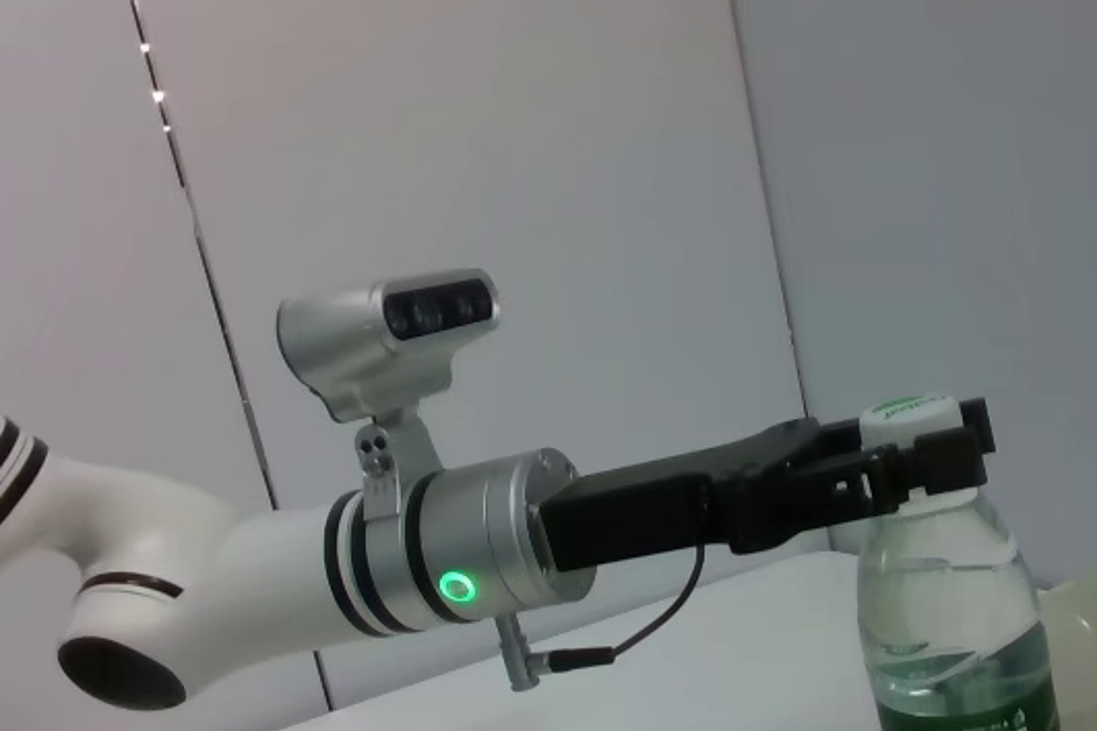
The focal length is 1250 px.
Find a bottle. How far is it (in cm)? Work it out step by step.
Pixel: (953, 634)
Edge pixels: (882, 722), (1050, 687)
Apparent size = √((1050 - 882)² + (722 - 687)²) = 172 px
Physical size ≈ 5.7 cm
Distance from the camera = focal length · physical size / apparent size = 1250 · 5.7 / 172 = 41.4 cm
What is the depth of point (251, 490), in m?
0.810
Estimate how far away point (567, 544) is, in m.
0.443
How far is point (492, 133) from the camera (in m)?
0.837
